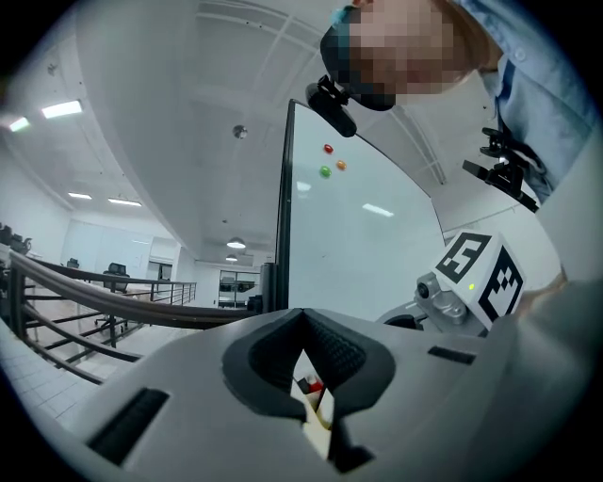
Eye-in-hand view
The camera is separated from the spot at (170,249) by 3.38 m.
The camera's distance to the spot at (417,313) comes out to 0.12 m.
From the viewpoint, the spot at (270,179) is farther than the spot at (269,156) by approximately 0.43 m.
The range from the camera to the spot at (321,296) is 0.22 m.
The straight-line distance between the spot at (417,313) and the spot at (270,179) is 3.16 m.
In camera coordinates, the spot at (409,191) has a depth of 0.62 m.
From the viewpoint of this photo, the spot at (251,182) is 2.83 m away.
